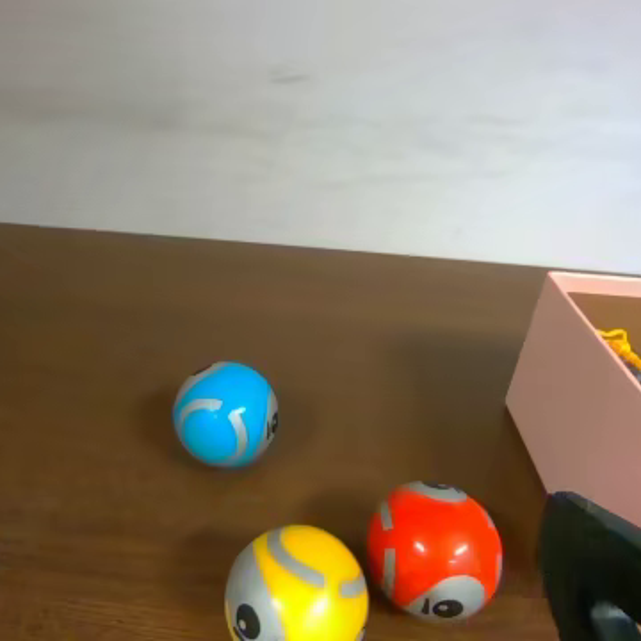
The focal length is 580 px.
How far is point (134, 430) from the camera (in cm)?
37.0
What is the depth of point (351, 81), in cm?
55.3
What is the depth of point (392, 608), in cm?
26.9
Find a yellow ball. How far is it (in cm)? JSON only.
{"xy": [296, 599], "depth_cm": 21.8}
